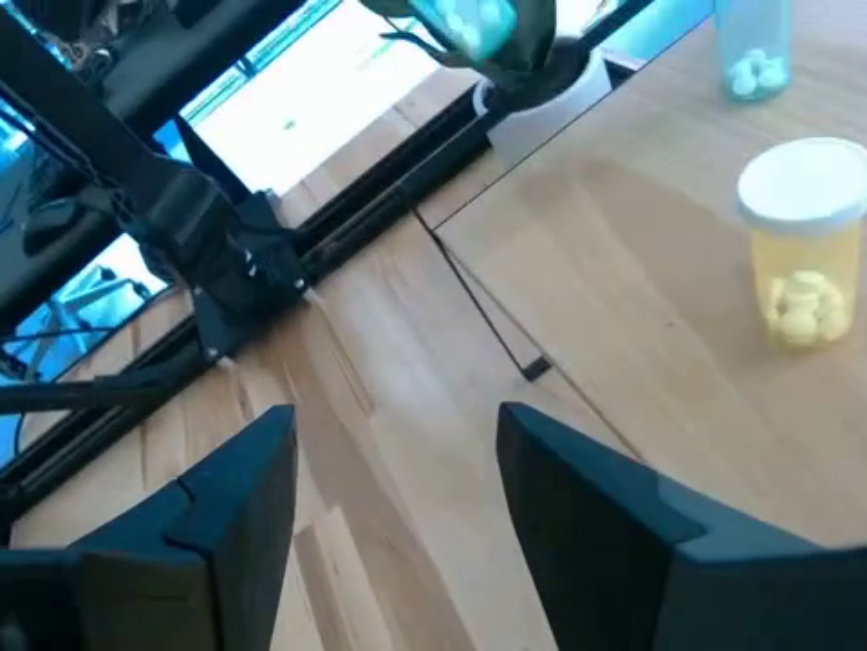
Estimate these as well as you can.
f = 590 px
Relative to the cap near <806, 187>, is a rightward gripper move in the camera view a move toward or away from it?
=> toward
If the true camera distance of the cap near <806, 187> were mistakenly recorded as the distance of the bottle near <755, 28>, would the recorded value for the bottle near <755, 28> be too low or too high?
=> too low
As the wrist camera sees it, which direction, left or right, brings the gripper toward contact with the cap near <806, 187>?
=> right
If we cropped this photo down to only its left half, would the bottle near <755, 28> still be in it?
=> no
